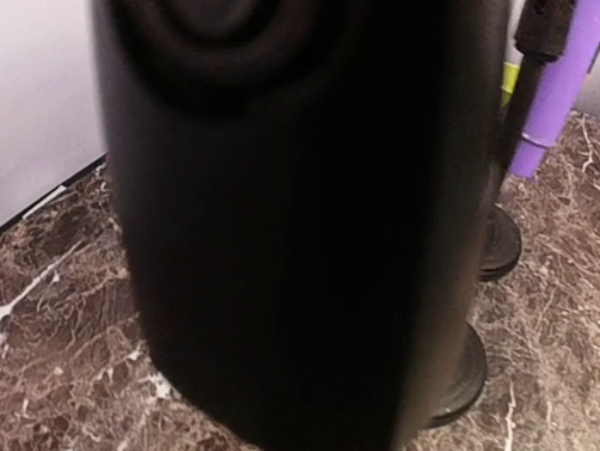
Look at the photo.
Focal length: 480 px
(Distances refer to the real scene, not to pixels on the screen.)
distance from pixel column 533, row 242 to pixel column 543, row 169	14.9 cm
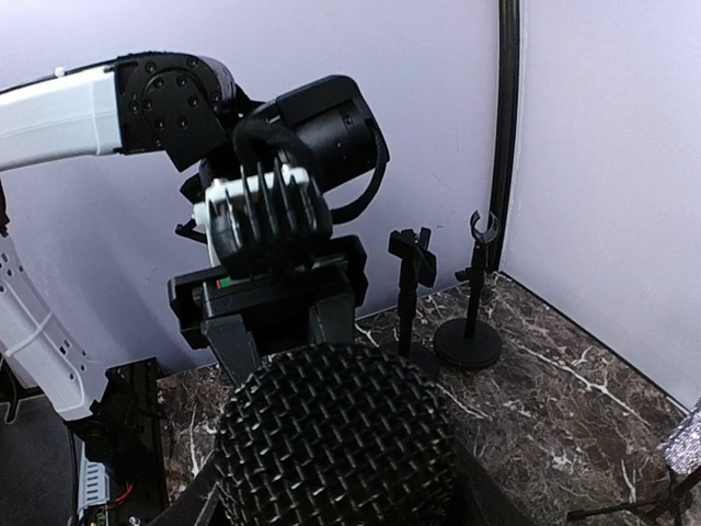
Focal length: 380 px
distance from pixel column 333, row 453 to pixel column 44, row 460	59.0 cm
